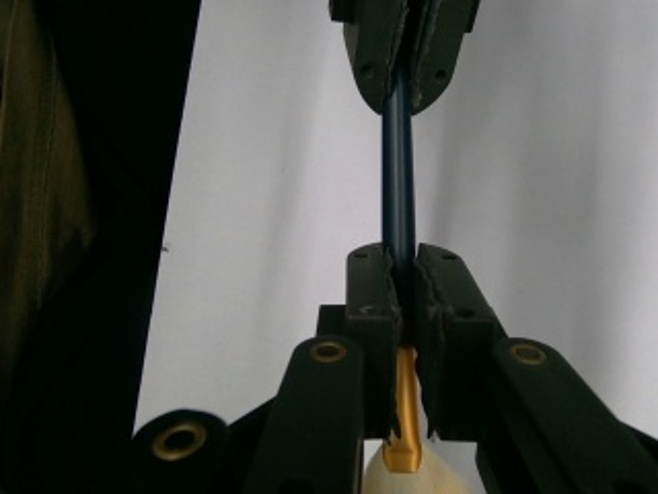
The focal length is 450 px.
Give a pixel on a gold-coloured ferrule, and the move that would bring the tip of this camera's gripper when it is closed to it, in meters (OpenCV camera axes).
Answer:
(406,410), offset (0.000, 0.026, -0.024)

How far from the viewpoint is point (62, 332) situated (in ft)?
0.92

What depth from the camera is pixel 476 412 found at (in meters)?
0.07

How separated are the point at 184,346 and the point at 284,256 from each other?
0.06 m

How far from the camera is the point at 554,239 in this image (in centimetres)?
19.0

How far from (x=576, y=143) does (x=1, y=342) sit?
1.041ft

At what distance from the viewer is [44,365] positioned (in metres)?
0.27

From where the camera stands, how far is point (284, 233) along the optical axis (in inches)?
7.48

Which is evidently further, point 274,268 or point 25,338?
point 25,338

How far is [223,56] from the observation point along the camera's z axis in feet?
0.65

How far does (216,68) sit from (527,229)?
15.3 cm

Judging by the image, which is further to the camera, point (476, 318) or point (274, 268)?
point (274, 268)

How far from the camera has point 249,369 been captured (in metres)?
0.18

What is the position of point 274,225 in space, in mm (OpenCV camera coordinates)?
(-23, -9, 190)

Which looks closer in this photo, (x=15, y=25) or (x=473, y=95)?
(x=473, y=95)

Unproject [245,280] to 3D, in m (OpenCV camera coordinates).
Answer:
(-0.034, 0.014, 0.188)

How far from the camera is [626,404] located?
183 mm

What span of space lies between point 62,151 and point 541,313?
0.934 feet
